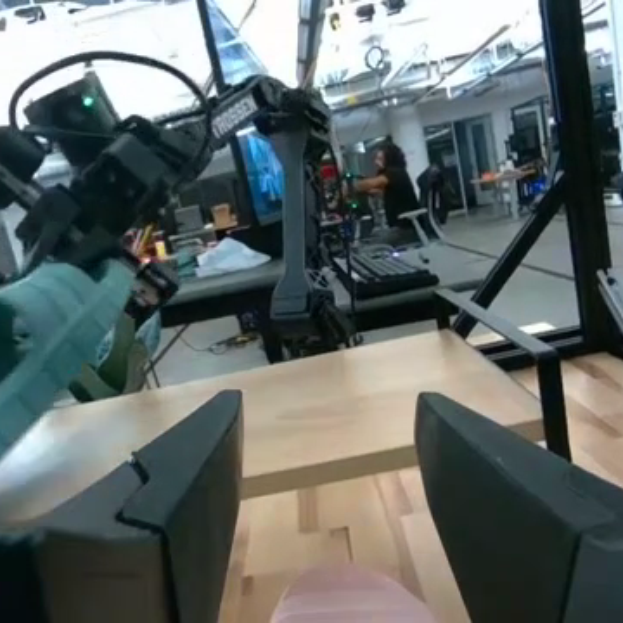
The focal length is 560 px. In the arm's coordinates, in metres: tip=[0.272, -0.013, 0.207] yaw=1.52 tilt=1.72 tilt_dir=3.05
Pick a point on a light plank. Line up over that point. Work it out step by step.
Light plank: at (379, 407)
Going straight down, the gripper lands: below the image
Offset right in the image ≈ 0.037 m
Offset up in the image ≈ 0.263 m
Image right, in the arm's axes = (cos(yaw), sin(yaw)) = (cos(1.52), sin(1.52)) = (0.051, 0.999)
Image up, in the arm's axes = (-sin(yaw), cos(yaw)) = (-0.999, 0.051)
Move = offset right × image right + offset up × image up = 0.037 × (0.051, 0.999) + 0.263 × (-0.999, 0.051) = (-0.261, 0.050) m
Target = tip + move = (0.272, -0.013) + (-0.261, 0.050) = (0.011, 0.037) m
Distance to move = √((-0.261)² + 0.050²) = 0.266 m
Already lined up (within 0.02 m)? 0.266 ≥ 0.02, so no
